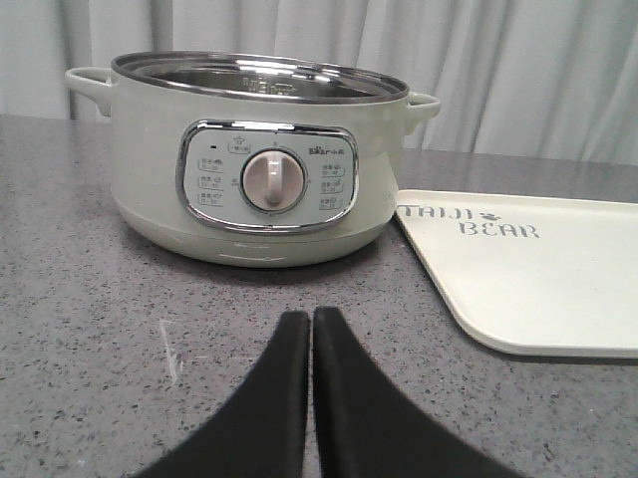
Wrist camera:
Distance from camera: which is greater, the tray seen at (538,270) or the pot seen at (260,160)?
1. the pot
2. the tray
2. the tray
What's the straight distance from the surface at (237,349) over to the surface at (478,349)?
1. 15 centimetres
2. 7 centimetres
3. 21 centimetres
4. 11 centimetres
1. 15 centimetres
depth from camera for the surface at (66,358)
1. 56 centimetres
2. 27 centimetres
2. 27 centimetres
